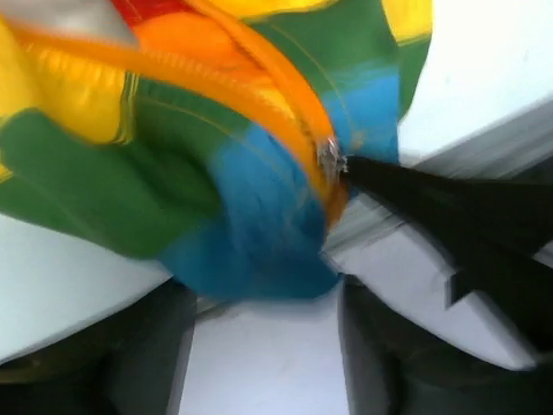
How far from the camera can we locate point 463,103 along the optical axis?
38.3 cm

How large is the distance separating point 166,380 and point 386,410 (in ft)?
0.201

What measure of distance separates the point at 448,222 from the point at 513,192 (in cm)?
1.6

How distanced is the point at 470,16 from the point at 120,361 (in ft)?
1.220

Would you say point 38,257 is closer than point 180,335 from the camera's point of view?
No

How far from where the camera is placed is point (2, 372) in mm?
70

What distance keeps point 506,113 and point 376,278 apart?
7.46 inches

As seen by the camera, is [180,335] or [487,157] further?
[487,157]

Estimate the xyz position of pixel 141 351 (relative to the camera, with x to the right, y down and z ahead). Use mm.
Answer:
(-30, 32, 98)

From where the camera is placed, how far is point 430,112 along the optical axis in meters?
0.370

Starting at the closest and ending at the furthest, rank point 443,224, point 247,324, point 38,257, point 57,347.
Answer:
point 57,347, point 443,224, point 38,257, point 247,324

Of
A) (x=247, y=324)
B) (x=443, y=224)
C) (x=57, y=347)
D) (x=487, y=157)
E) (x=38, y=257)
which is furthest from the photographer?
(x=487, y=157)

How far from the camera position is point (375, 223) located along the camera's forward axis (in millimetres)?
381

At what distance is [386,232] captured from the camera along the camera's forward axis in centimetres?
38.6

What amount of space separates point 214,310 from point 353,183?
0.746ft

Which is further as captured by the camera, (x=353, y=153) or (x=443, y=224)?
(x=353, y=153)

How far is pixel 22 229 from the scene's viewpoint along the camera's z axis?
0.262 meters

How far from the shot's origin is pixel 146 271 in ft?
0.999

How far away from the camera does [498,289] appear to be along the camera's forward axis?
0.302 feet

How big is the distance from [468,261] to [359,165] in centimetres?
4.7

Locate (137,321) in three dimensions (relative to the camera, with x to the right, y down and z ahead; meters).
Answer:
(-0.030, 0.025, 0.098)

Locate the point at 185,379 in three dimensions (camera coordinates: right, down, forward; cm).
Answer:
(-7.0, 13.2, 34.2)

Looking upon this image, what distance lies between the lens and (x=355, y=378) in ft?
0.384
